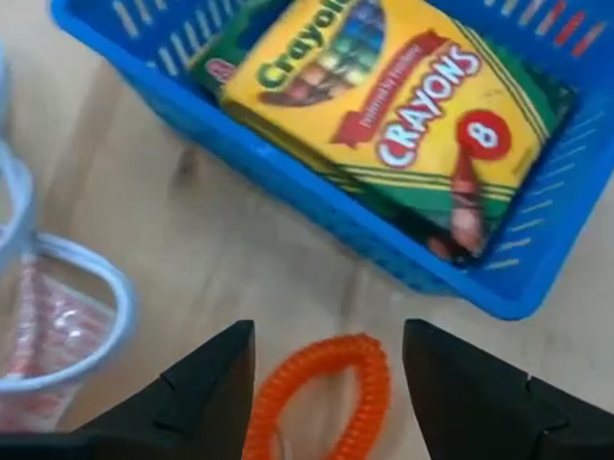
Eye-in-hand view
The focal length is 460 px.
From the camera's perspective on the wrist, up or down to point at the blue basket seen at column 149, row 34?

Up.

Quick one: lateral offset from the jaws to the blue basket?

Left: 5.7cm.

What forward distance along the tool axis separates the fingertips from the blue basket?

Approximately 6.9cm.

